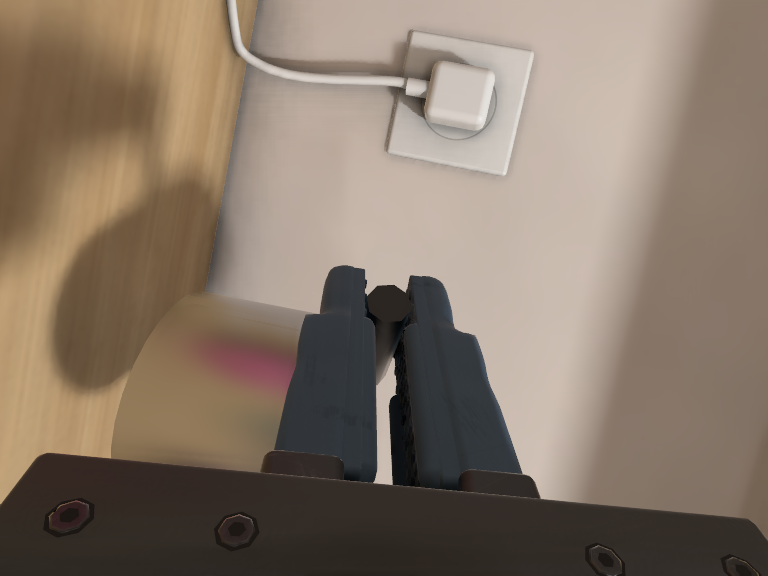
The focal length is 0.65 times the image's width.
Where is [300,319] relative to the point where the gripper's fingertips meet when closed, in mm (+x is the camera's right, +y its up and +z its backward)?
(-33, -6, -56)

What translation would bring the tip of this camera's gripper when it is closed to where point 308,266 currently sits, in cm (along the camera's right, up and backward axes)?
(-5.3, 2.3, -21.3)

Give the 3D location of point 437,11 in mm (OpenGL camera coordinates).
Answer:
(36, 186, -343)

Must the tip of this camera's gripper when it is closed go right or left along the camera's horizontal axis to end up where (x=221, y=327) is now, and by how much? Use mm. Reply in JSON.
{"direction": "left", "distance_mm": 62}

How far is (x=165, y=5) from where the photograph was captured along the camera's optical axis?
25.6 centimetres

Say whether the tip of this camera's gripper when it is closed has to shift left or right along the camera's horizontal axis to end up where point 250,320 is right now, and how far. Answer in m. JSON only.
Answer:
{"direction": "left", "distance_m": 0.052}

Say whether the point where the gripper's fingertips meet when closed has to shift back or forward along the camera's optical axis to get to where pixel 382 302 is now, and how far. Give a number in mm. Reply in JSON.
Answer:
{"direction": "back", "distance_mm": 21}

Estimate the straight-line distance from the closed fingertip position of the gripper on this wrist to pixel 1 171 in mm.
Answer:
150

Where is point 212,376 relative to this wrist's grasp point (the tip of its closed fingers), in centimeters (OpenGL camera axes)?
(-6.1, -2.5, -3.1)

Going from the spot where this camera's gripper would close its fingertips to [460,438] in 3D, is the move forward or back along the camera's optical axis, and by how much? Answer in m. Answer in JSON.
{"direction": "back", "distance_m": 0.064}

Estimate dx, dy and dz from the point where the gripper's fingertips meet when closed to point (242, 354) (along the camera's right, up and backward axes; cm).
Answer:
(-5.1, -1.7, -3.6)

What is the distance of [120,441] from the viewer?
0.184 m

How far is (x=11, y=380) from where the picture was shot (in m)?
0.212

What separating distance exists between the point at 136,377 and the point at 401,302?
11.1 cm

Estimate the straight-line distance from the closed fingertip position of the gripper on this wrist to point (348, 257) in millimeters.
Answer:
212

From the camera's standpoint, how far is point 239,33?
32.3 centimetres

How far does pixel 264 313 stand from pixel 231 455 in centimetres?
5.8

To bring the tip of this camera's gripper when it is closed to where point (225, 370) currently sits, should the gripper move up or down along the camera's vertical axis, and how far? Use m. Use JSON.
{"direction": "down", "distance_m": 0.023}

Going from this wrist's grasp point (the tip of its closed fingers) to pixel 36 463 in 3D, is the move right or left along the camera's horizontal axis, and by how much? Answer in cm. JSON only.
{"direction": "left", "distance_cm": 4.0}

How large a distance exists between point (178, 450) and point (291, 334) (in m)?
0.057
